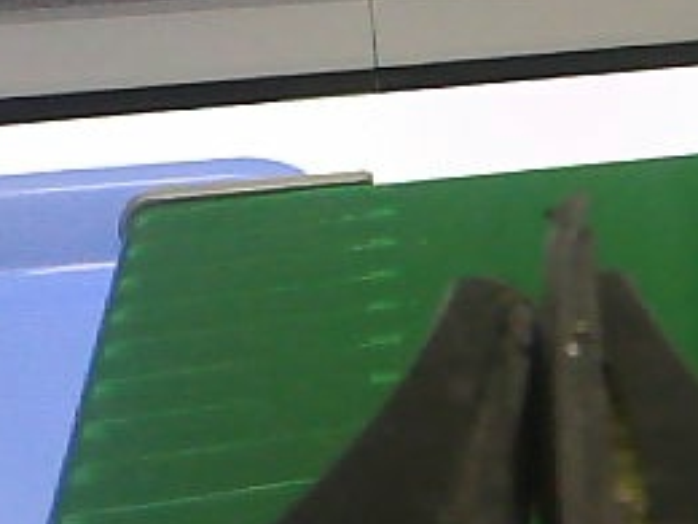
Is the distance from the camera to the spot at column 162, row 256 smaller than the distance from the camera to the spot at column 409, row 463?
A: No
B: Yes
A
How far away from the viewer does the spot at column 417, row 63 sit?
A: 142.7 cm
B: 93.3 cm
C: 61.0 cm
C
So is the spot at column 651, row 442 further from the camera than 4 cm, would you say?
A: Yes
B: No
A
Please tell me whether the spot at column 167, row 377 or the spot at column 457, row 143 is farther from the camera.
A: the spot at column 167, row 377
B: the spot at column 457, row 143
B
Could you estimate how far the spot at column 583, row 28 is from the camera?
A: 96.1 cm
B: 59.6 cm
B
